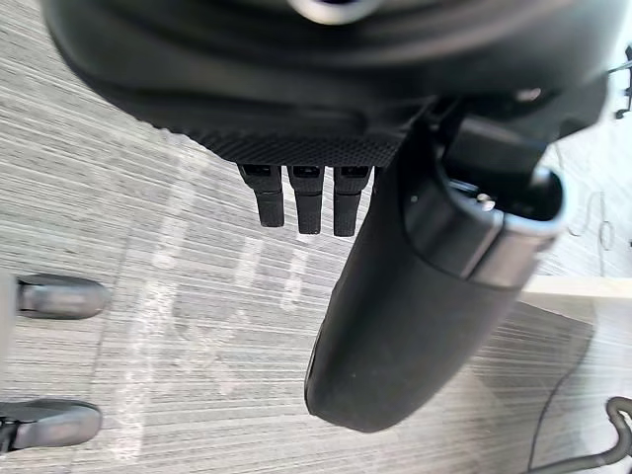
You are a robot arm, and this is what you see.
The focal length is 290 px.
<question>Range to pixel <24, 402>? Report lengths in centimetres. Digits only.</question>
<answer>44.0</answer>
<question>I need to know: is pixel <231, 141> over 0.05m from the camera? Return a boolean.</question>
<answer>true</answer>
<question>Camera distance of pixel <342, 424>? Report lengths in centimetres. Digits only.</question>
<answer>7.8</answer>
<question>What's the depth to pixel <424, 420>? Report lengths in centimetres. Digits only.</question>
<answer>92.7</answer>
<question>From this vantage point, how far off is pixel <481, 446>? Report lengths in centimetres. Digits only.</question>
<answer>108.5</answer>
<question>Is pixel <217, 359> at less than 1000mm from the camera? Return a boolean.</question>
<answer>true</answer>
